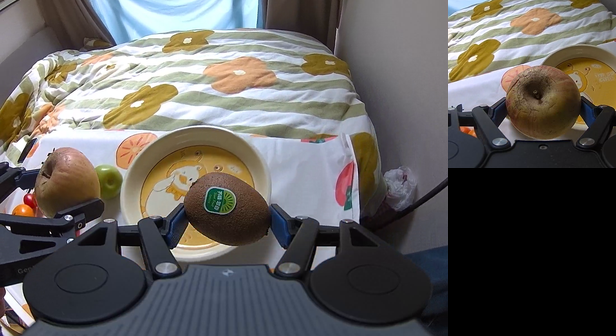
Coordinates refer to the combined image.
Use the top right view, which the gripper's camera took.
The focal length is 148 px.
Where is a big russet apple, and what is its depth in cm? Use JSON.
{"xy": [543, 102], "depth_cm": 11.4}
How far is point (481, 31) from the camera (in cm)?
83.0
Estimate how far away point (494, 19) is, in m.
0.906
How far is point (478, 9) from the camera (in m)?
1.034
